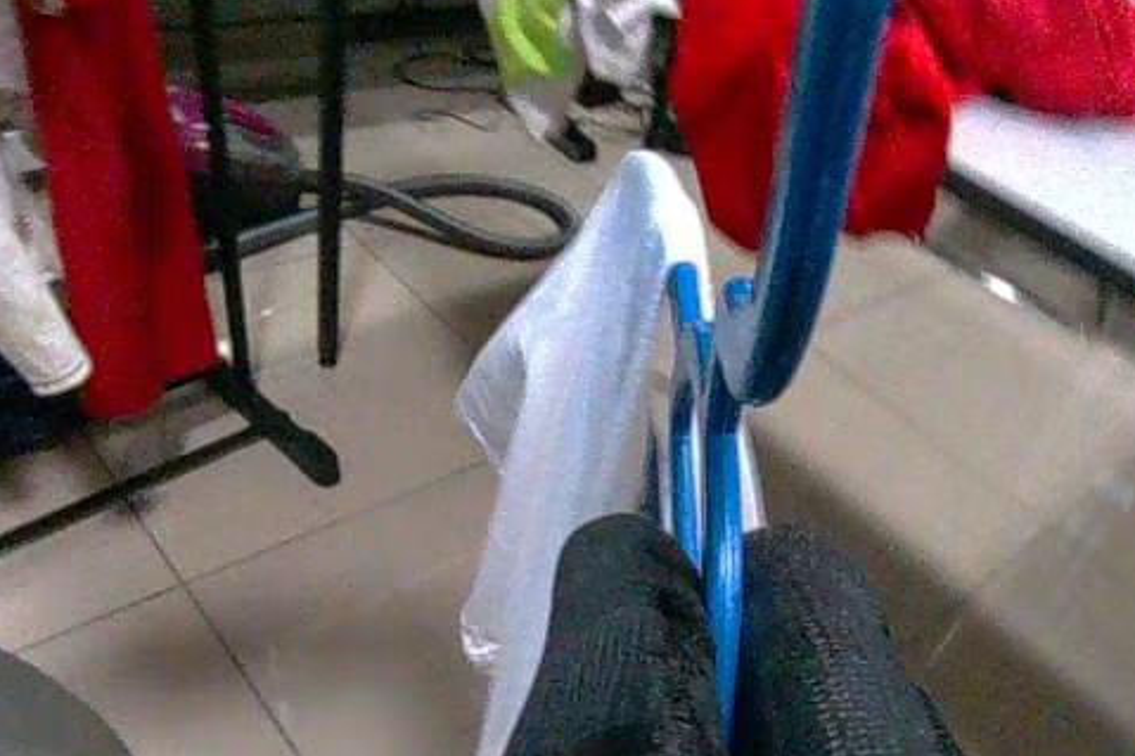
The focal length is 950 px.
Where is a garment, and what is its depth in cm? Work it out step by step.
Location: (126, 233)
Endpoints: (51, 181), (178, 154)
Size in the image = √((178 − 51)² + (181 − 154)²) = 130 px
Physical size ≈ 12.6 cm
Distance from the camera = focal length × physical size ÷ size in the image = 950 × 12.6 ÷ 130 = 92.1 cm
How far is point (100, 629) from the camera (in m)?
1.053
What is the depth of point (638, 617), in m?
0.070
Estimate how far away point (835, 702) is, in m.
0.065
